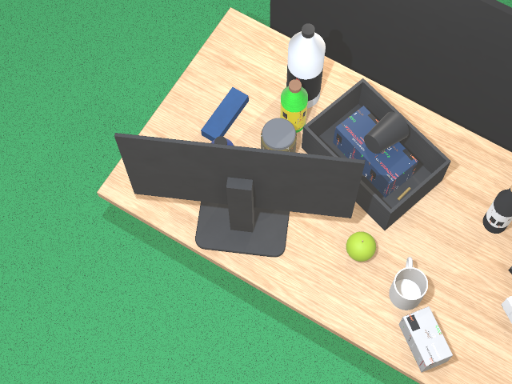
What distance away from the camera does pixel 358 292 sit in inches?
86.45

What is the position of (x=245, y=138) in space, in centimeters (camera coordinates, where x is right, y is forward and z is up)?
(-2.7, 235.0, 13.7)

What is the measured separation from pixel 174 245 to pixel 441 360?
1260 mm

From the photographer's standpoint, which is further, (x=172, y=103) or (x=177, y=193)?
(x=172, y=103)

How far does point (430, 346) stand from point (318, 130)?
59.9 cm

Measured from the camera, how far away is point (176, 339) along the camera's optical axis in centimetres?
298.0

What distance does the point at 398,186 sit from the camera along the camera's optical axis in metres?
2.284

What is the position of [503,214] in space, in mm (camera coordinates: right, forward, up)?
(571, 2130, -51)

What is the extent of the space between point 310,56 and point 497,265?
0.670 meters

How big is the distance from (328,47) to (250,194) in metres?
0.997

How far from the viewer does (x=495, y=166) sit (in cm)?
231.5

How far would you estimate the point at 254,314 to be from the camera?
118.48 inches

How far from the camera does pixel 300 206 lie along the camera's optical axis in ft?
6.956

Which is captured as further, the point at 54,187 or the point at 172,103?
the point at 54,187

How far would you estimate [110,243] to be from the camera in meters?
3.105

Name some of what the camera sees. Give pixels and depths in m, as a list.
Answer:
- monitor [241,188]: 1.996 m

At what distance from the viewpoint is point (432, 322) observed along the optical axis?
6.865 feet

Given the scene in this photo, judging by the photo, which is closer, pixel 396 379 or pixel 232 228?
pixel 232 228
